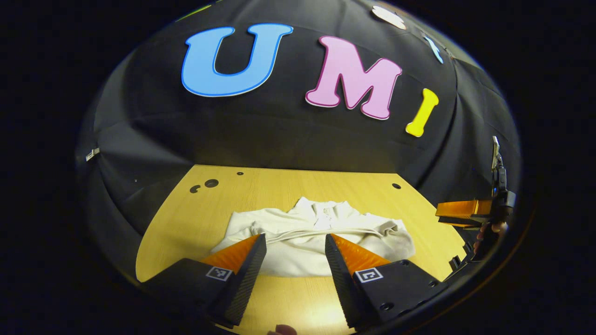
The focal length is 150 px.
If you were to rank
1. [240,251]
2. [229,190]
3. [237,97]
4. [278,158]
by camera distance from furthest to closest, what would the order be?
[278,158]
[229,190]
[237,97]
[240,251]

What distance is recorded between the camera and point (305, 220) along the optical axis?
15.32 inches

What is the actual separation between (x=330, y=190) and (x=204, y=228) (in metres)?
0.448

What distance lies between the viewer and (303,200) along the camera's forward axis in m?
0.463

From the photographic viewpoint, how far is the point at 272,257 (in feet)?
0.853

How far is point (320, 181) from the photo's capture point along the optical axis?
60.1 centimetres

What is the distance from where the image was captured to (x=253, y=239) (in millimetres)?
134

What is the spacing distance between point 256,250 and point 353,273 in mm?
83

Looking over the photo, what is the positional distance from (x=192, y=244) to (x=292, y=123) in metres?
0.512

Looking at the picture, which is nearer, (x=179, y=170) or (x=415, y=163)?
(x=179, y=170)

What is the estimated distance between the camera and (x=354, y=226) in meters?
0.383

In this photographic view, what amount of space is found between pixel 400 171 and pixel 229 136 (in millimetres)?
898

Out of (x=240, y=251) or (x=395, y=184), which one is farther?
(x=395, y=184)

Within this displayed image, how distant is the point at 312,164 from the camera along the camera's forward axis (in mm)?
627

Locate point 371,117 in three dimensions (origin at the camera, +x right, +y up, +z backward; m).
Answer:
(0.281, 0.230, -0.479)

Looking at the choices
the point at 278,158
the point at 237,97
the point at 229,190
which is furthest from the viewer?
the point at 278,158

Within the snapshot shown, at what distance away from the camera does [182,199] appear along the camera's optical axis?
0.378m

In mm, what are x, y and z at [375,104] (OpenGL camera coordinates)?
(287, 278, -437)

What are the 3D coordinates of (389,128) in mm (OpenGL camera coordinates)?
(388, 208, -517)

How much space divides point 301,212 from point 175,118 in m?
0.565

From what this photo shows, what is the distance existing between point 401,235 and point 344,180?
1.180 ft

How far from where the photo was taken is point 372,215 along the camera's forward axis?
418mm

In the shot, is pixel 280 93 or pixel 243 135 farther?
pixel 243 135
